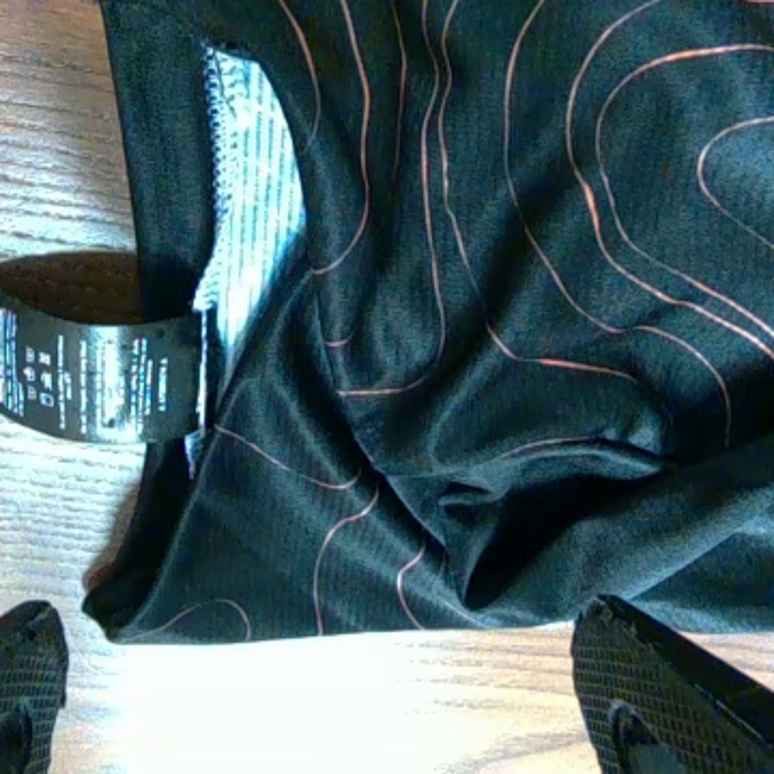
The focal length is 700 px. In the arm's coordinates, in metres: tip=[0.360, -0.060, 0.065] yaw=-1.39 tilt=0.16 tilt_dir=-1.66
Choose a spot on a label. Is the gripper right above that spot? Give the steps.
Label: pixel (93, 353)
Where the gripper would land: (275, 414)
Error right in the image ≈ -0.034 m
Error up in the image ≈ 0.017 m
Image right, in the arm's axes = (cos(yaw), sin(yaw)) = (cos(-1.39), sin(-1.39)) = (0.180, -0.984)
Image up, in the arm's axes = (-sin(yaw), cos(yaw)) = (0.984, 0.180)
Move = error right × image right + error up × image up = -0.034 × (0.180, -0.984) + 0.017 × (0.984, 0.180) = (0.011, 0.037) m
New position = tip + move = (0.360, -0.060) + (0.011, 0.037) = (0.371, -0.023) m
Length of the move = √(0.011² + 0.037²) = 0.039 m
Lined up (within 0.02 m)? 0.039 ≥ 0.02, so no
